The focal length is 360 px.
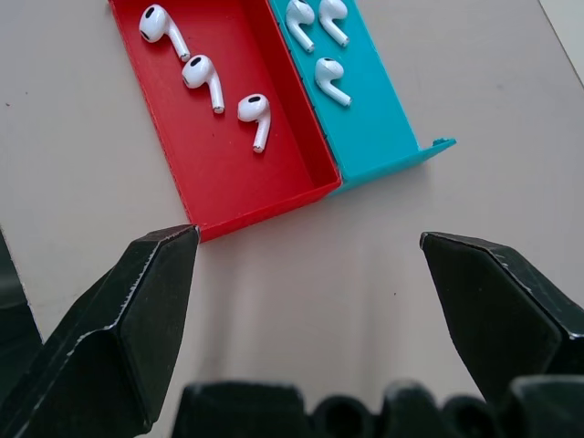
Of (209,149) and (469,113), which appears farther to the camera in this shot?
(469,113)

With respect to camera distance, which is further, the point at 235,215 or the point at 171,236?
the point at 235,215

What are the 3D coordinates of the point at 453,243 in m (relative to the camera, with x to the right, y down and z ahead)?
(0.040, 0.006, 0.086)

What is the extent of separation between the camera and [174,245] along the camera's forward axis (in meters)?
0.08

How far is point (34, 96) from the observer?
173 mm

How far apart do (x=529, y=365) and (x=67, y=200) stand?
18.4cm

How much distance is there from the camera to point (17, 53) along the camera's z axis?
0.576 feet

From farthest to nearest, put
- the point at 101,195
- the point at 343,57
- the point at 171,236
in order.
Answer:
1. the point at 343,57
2. the point at 101,195
3. the point at 171,236

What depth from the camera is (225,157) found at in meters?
0.19

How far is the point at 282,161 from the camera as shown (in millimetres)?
195

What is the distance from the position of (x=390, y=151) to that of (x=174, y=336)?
0.17 metres

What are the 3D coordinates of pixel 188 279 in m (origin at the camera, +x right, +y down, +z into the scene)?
(-0.025, 0.016, 0.092)

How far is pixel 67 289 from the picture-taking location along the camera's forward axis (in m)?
0.16

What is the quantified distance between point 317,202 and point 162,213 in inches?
3.16

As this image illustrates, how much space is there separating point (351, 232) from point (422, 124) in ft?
0.28

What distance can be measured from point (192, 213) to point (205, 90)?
0.224 ft

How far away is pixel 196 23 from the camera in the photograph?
20.1 cm

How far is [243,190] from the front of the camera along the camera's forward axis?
0.614ft

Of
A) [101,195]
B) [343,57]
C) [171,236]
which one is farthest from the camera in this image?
[343,57]

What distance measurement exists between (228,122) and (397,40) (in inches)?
5.03

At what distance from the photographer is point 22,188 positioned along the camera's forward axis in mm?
164

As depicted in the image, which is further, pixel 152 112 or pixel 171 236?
pixel 152 112

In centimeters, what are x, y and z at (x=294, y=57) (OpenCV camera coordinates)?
(0.3, -8.1, 18.1)
